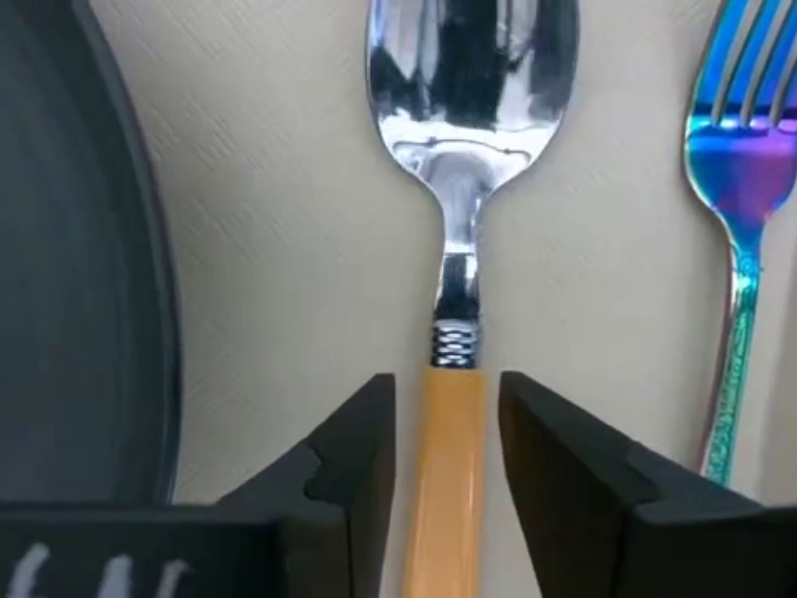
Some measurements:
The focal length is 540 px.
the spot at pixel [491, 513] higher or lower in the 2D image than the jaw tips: Lower.
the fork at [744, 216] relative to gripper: Right: 0.066 meters / up: 0.032 meters / forward: 0.019 meters.
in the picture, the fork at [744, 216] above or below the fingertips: Above.
